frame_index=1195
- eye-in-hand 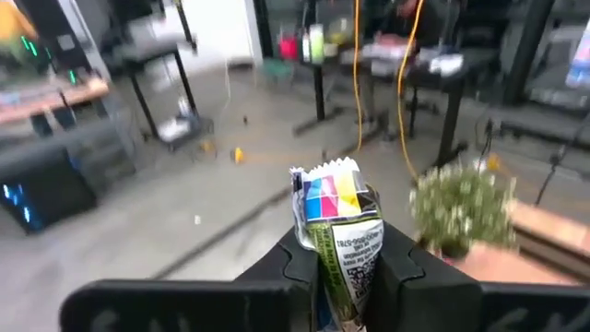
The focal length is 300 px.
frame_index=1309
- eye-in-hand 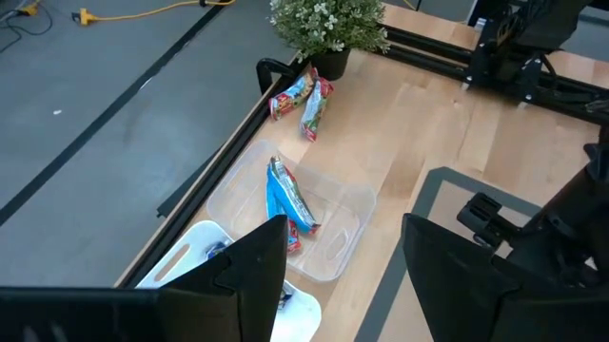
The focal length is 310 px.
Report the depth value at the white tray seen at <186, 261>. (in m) Roughly 0.41 meters from the viewpoint.
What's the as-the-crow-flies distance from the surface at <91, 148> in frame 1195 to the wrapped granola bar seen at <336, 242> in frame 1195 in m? Roughly 3.31 meters.
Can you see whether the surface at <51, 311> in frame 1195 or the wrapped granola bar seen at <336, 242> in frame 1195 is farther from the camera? I'd go with the surface at <51, 311> in frame 1195.
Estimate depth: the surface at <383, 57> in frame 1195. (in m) About 2.19 meters from the camera.
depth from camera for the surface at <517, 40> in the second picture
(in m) Close to 0.50 meters.
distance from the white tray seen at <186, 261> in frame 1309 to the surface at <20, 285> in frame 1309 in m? Around 1.41 meters.
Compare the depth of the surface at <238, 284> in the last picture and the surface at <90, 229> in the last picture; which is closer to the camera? The surface at <238, 284> in the last picture is closest.
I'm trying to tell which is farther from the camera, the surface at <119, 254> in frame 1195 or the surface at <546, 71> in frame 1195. The surface at <119, 254> in frame 1195 is farther.
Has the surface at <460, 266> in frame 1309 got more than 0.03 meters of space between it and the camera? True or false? true
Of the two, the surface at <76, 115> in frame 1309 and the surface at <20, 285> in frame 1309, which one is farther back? The surface at <76, 115> in frame 1309 is deeper.
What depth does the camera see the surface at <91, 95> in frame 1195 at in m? Looks like 2.28 meters.
